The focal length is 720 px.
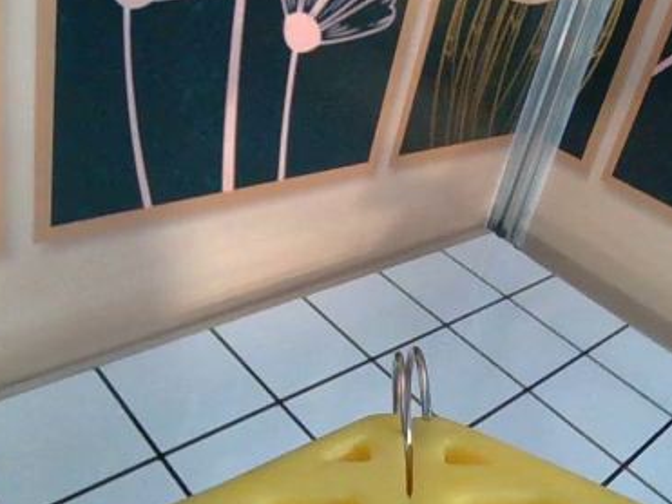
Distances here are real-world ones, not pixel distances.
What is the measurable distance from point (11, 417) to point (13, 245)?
116 millimetres

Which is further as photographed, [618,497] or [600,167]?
[600,167]

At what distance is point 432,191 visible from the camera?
0.81m

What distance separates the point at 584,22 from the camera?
0.78m

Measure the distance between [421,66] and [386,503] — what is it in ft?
2.12

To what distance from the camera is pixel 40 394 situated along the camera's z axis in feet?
1.75

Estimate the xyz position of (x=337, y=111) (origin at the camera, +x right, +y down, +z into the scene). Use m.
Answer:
(0.002, -0.126, 0.635)

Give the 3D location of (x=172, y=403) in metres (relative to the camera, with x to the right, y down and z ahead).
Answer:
(-0.119, 0.110, 0.548)

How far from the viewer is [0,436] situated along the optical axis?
19.58 inches

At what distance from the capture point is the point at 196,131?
21.52 inches

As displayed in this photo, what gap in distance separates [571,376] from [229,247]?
33.6 centimetres

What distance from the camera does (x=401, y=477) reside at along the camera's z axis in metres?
0.08

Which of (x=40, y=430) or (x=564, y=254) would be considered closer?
(x=40, y=430)

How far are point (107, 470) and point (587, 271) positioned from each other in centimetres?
61.2

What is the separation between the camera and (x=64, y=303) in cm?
55.0

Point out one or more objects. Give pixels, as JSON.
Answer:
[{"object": "keyring", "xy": [412, 385]}]

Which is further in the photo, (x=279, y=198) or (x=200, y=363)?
(x=279, y=198)

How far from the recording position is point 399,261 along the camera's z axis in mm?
778
